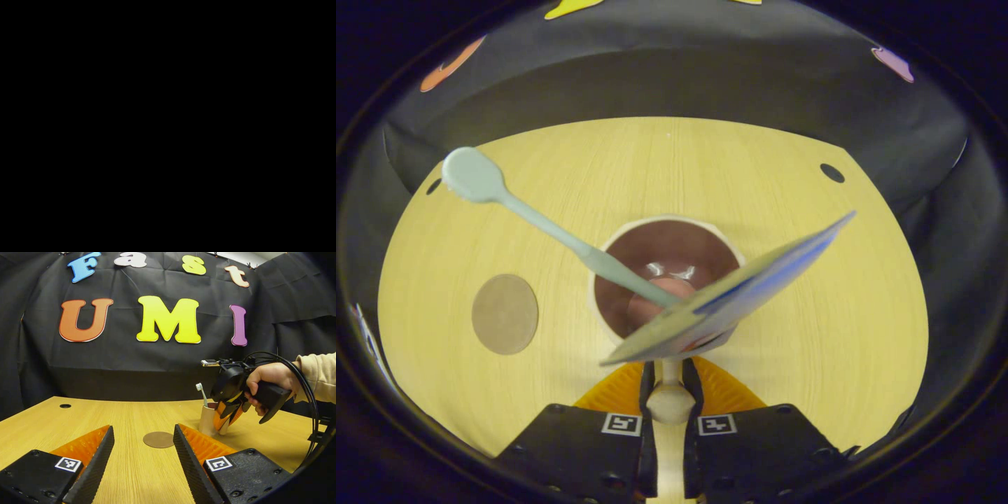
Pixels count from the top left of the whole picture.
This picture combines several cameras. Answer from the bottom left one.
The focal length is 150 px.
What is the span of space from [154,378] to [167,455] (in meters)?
0.488

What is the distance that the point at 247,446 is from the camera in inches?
12.11

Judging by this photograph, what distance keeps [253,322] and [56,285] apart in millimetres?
1343

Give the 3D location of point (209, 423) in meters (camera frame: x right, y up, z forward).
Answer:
(0.124, -0.146, 0.384)

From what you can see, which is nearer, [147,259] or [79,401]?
[79,401]

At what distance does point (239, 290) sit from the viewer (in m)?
0.806

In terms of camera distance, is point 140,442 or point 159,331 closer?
point 140,442

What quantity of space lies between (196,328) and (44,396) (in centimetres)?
94.6

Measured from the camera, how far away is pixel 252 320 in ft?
2.723

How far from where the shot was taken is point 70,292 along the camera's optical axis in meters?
0.540

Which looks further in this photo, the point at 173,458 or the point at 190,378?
the point at 190,378

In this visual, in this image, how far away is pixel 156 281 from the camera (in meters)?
0.687

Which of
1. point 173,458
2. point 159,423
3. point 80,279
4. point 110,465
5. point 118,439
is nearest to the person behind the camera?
point 110,465

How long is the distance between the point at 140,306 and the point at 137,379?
0.445 m

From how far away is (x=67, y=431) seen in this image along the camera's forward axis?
0.999 ft

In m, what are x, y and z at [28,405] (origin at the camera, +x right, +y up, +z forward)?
(-0.724, -0.189, 0.479)

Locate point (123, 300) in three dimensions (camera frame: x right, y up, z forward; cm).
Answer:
(-23.3, 48.6, 64.9)

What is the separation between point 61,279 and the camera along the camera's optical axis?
0.487m

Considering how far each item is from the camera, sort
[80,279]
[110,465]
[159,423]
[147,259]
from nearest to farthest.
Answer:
1. [110,465]
2. [159,423]
3. [80,279]
4. [147,259]

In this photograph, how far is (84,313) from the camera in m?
0.583

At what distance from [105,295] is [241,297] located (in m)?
0.941

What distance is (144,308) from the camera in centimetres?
68.0

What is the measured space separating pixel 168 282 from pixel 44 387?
100.6cm
